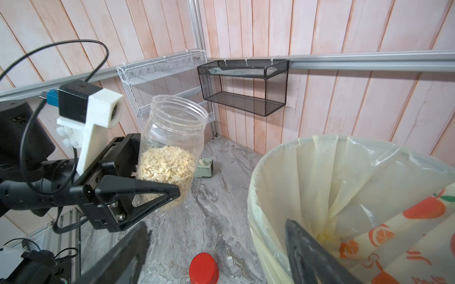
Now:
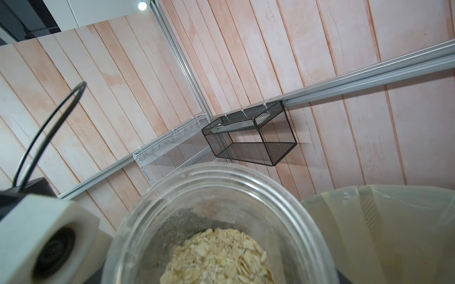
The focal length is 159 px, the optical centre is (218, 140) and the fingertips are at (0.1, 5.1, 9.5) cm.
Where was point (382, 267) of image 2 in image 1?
[330, 186]
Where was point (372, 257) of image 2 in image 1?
[327, 180]
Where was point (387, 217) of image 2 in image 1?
[348, 156]
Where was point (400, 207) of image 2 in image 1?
[359, 150]
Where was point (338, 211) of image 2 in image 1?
[319, 149]
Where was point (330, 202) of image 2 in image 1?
[317, 143]
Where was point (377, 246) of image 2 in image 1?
[333, 173]
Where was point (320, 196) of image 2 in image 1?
[311, 137]
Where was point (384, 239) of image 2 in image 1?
[339, 170]
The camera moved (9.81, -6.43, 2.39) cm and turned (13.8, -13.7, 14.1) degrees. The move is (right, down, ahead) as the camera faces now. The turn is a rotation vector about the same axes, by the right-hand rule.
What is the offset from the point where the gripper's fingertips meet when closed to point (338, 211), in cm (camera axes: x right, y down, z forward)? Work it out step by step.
Match in image 1: (319, 149)
Lens distortion: small
Without the rotation = (319, 149) rotated by (-13.8, 13.7, -14.1) degrees = (391, 158)
Disparity in x = 391 - 338 = 53 px
Pixels from centre = 391 - 218 = 173 px
Depth = (focal length × move right - pixels from centre × move ahead) / disparity = (159 × 9.81 - 173 × 2.39) / 53 = (1559.79 - 413.47) / 53 = 1146.32 / 53 = 21.6 cm
Right of the camera ≈ 16.3 cm
Down from the camera ≈ 9.1 cm
Offset = (right, down, depth) - fingertips = (16.3, 9.1, 21.6) - (0.1, 5.1, 9.5) = (16.2, 4.0, 12.1) cm
Between the fingers? no
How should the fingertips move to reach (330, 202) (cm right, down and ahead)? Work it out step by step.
Match in image 1: (317, 143)
Lens distortion: small
Without the rotation = (317, 143) rotated by (-13.8, 13.7, -14.1) degrees = (385, 151)
Disparity in x = 385 - 330 = 55 px
Pixels from centre = 385 - 218 = 167 px
Depth = (focal length × move right - pixels from centre × move ahead) / disparity = (159 × 9.81 - 167 × 2.39) / 55 = (1559.79 - 399.13) / 55 = 1160.66 / 55 = 21.1 cm
Right of the camera ≈ 14.9 cm
Down from the camera ≈ 7.8 cm
Offset = (right, down, depth) - fingertips = (14.9, 7.8, 21.1) - (0.1, 5.1, 9.5) = (14.8, 2.7, 11.6) cm
Between the fingers? no
